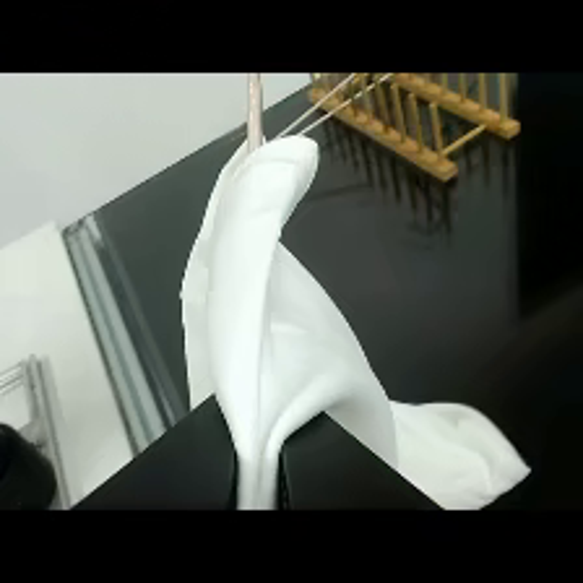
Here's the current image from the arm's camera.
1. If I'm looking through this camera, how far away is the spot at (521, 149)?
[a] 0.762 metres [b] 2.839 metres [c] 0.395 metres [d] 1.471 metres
a
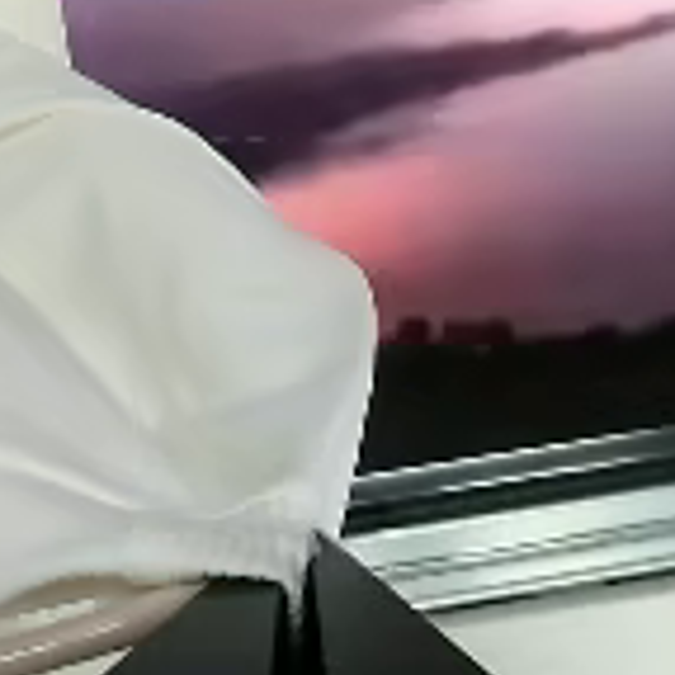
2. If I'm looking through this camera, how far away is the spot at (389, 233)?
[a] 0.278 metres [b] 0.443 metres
b
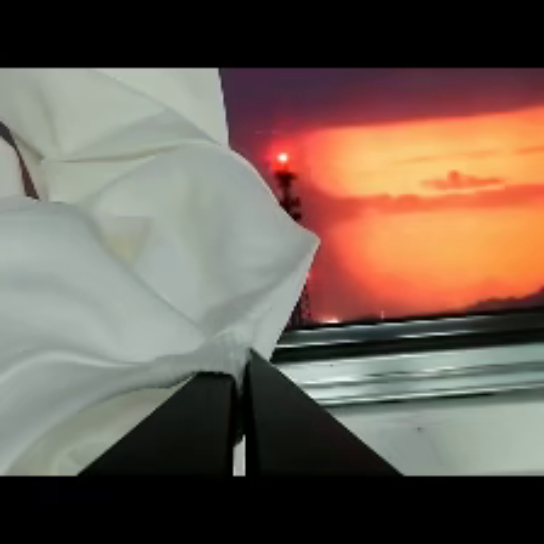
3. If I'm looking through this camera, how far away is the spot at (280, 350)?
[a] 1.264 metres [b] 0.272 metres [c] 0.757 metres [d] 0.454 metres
d
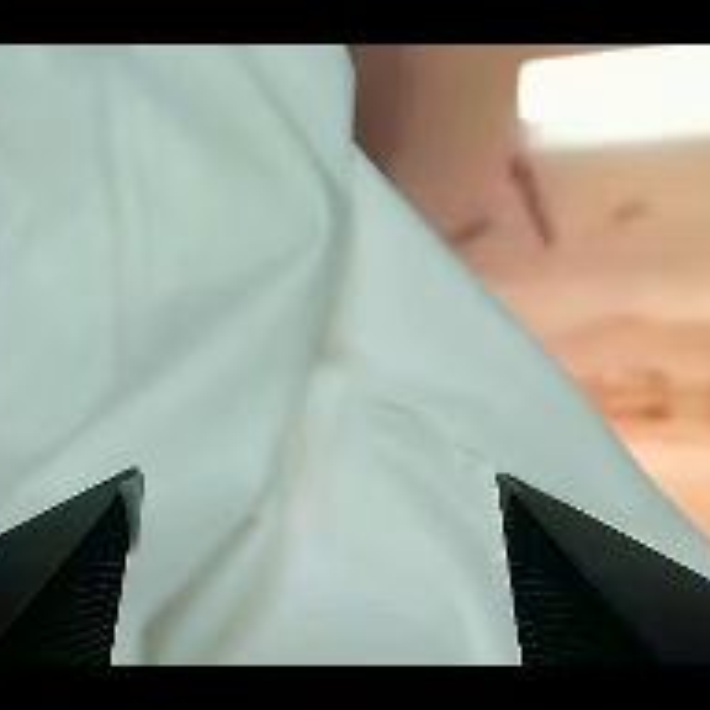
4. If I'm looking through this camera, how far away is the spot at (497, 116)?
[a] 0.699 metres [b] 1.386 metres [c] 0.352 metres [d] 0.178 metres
c
